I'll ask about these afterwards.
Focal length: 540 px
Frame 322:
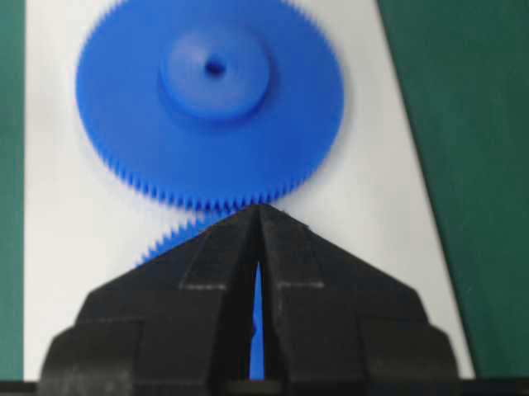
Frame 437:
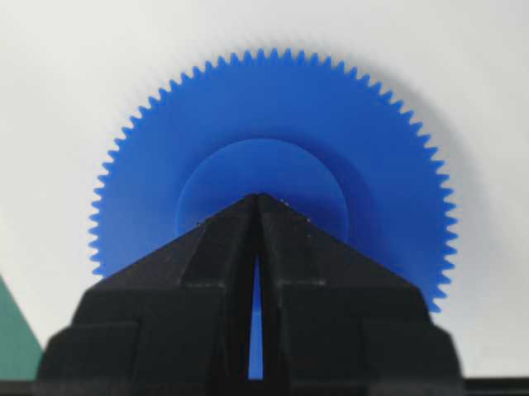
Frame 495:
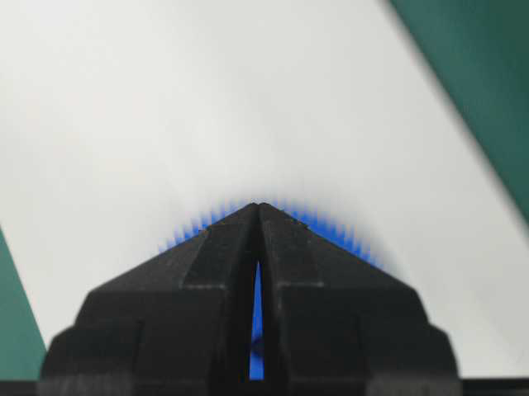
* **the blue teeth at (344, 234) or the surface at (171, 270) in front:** the surface at (171, 270)
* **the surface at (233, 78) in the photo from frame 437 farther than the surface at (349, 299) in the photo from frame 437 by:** 3.7 in
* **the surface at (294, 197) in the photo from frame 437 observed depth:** 6.7 in
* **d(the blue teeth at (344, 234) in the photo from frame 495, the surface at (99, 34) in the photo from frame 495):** 6.6 in
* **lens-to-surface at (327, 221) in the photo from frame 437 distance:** 6.7 in
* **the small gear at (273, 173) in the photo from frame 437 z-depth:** 6.7 in
